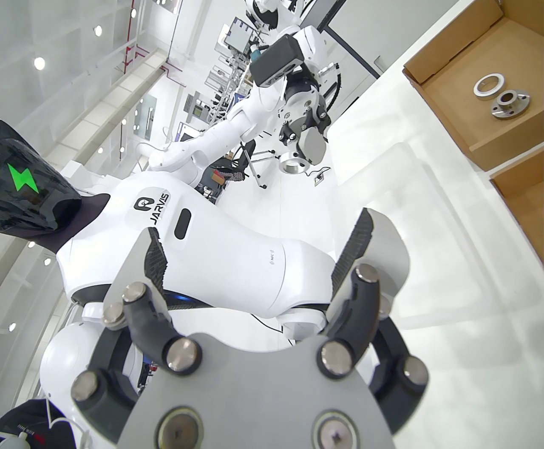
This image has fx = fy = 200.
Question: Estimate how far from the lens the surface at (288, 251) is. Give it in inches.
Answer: ~21 inches

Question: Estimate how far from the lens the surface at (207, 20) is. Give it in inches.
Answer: ~167 inches

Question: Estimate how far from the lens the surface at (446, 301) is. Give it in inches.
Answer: ~12 inches

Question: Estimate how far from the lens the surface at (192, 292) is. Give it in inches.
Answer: ~16 inches

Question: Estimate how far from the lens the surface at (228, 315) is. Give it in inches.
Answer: ~98 inches

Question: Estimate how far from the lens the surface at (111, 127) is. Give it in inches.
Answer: ~183 inches

